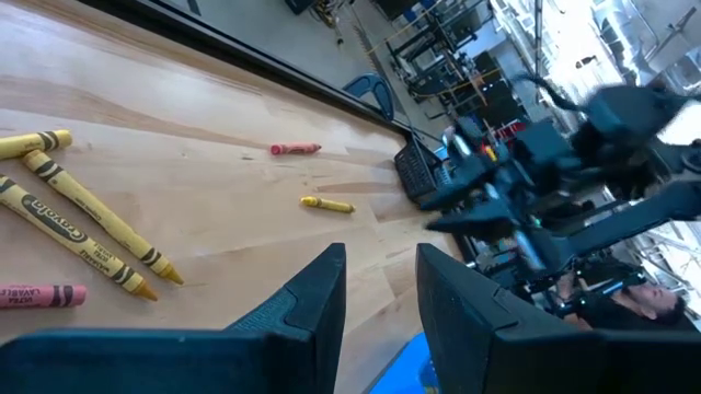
[request] Which edge should a side-to-side scan start from, right or left, if the red crayon at (286, 148) is meant to come after the yellow crayon at (55, 175)?
[reply] left
[request] If your eyes travel up the frame, which of the pink crayon at (20, 296) or the red crayon at (286, 148) is the final one they meet?
[reply] the red crayon
[request] Panning a tight window horizontally from the red crayon at (286, 148) toward the pink crayon at (20, 296): is that a pan to the right or left?
[reply] left
[request] If an ultrasonic sensor beside the lens pinged both, which echo would return last: the pink crayon at (20, 296) or the red crayon at (286, 148)?
[reply] the red crayon
[request] If a spotlight crossed the photo starting at the right edge, would it light the pink crayon at (20, 296) after or before lighting the centre?
[reply] after
